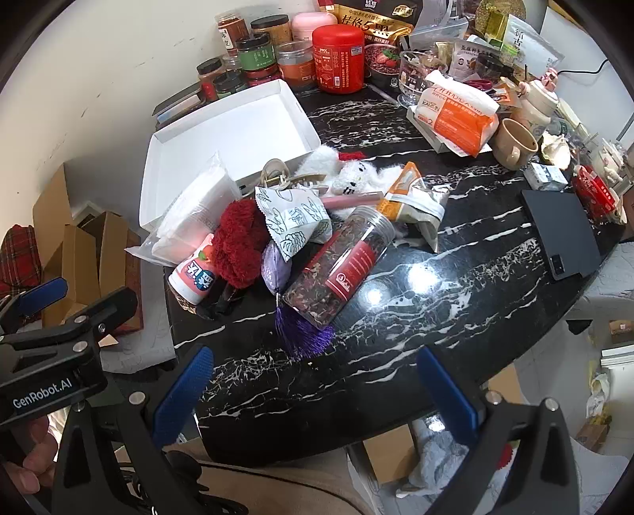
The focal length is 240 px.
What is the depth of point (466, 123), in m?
0.275
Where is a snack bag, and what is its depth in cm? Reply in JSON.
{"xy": [459, 111], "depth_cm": 27.4}
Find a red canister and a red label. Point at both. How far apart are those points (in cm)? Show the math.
Red canister: pixel (331, 65), depth: about 34.0 cm
Red label: pixel (355, 265), depth: about 24.8 cm
Difference across the image: about 39.4 cm
Depth difference = 34.0 - 24.8 = 9.2 cm
Straight-line distance = sqrt(difference across the image^2 + depth difference^2) = sqrt(39.4^2 + 9.2^2) = 40.5 cm
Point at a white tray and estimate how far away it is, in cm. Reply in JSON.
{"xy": [254, 126], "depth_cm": 39.8}
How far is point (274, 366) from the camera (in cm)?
27.6
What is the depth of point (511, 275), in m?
0.275
